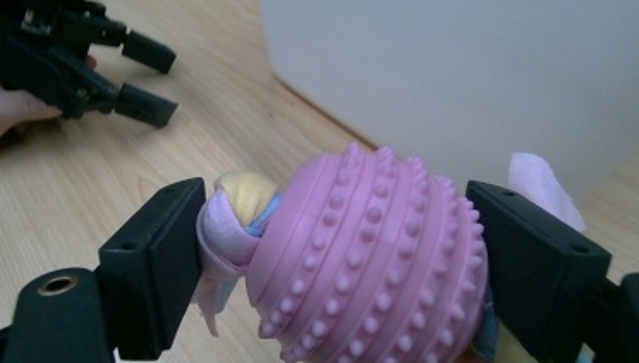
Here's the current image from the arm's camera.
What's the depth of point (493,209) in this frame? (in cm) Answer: It's roughly 8.1 centimetres from the lens.
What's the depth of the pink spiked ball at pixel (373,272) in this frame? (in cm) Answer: It's roughly 6.8 centimetres from the lens.
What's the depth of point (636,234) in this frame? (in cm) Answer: It's roughly 22.2 centimetres from the lens.
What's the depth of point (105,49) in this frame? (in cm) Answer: It's roughly 36.2 centimetres from the lens.
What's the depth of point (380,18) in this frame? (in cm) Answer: It's roughly 18.5 centimetres from the lens.
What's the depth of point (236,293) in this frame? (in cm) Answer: It's roughly 20.5 centimetres from the lens.
